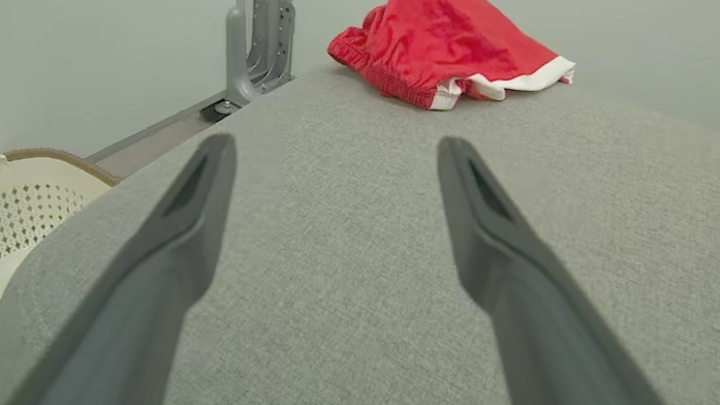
<question>If I'm looking through this camera, how far away is the surface at (375, 82) (m)? A rough figure will do. Tell me briefly.</question>
<answer>Roughly 0.43 m from the viewpoint.</answer>
<question>Along the viewing direction, how far away is the surface at (575, 47) (m)? A rough figure will do. Tell me briefly.</question>
<answer>Somewhere near 0.78 m.</answer>
<question>How far does the surface at (102, 311) lie from the point of view of this shot (m)? A rough figure will do. Tell me briefly.</question>
<answer>0.07 m, roughly.</answer>
<question>What is the Euclidean distance between the surface at (575, 47) and the surface at (642, 271) (m)? A rough figure will do. Tell me briefly.</question>
<answer>Roughly 0.58 m in a straight line.</answer>
